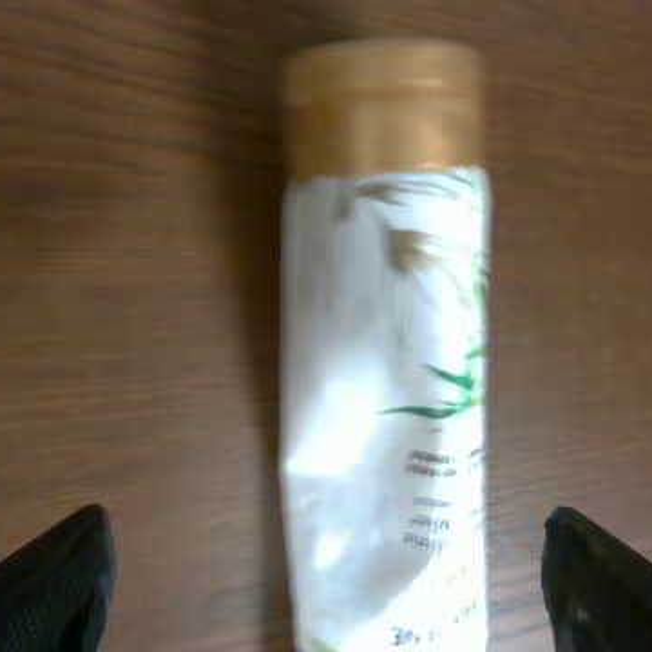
- the tan cap located at (384, 113) left or right of hand: right
- the tan cap located at (384, 113) vertical displacement from gripper boresight, wrist camera (mm; use signs: + is down): -59
